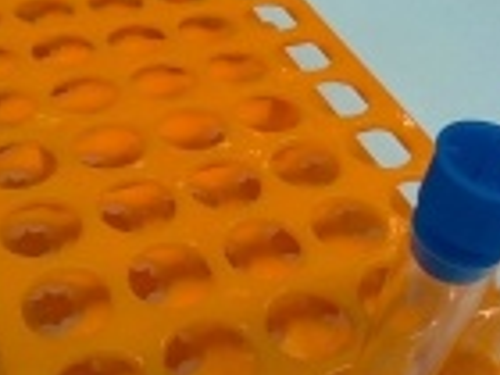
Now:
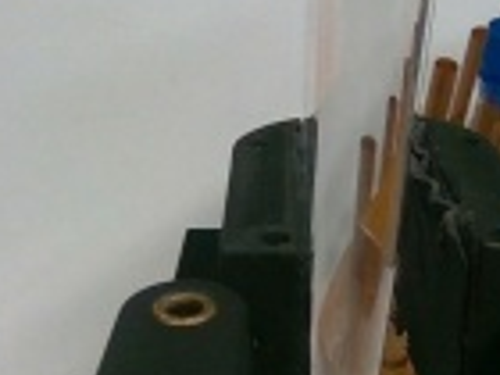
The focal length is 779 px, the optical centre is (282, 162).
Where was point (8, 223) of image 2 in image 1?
[494, 49]
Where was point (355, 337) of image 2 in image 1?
moved
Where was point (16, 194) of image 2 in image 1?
[498, 32]
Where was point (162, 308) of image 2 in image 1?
on the gripper
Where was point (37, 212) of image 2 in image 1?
out of view
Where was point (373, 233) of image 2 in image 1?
moved
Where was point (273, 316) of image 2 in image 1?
on the gripper
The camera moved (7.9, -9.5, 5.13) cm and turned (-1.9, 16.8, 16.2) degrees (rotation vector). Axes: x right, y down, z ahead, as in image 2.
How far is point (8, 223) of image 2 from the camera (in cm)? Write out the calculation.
Same point in image 1: (494, 49)
Lens distortion: small
With the camera's turn undone = (494, 49) rotated by (1.9, -16.8, -16.2) degrees = (222, 5)
Parallax in y = 5 - 223 = -218 px
Pixels from centre = 5 - 162 = -157 px
Depth = (focal length × move down - pixels from centre × move ahead) / parallax = (779 × (-9.5) - (-157) × 5.13) / (-218) = (-7400.5 - (-805.41)) / (-218) = -6595.09 / (-218) = 30.3 cm
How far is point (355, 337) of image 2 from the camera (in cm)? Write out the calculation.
Same point in image 1: it moved, so can't triangulate
Depth by eye ≈ 9.9 cm
